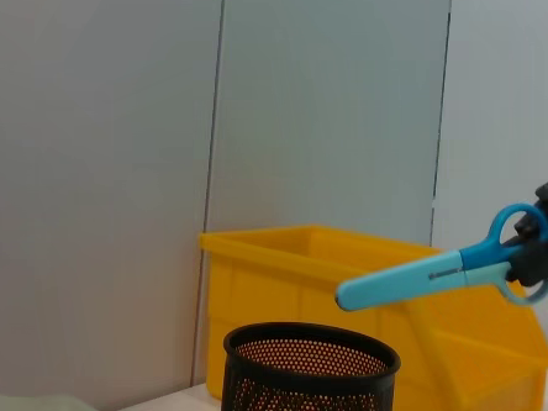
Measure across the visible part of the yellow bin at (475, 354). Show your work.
Physical size ≈ 24.1 cm
Edge pixels: (208, 306), (545, 339)
Size in pixels = √((545 - 208)² + (339 - 306)²) = 339 px
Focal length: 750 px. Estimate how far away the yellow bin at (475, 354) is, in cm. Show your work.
Distance = focal length × physical size / size in pixels = 750 × 24.1 / 339 = 53.3 cm
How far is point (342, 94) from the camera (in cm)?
74.0
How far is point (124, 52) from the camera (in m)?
0.522
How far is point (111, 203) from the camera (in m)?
0.523
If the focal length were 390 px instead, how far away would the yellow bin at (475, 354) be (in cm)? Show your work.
Distance = focal length × physical size / size in pixels = 390 × 24.1 / 339 = 27.7 cm
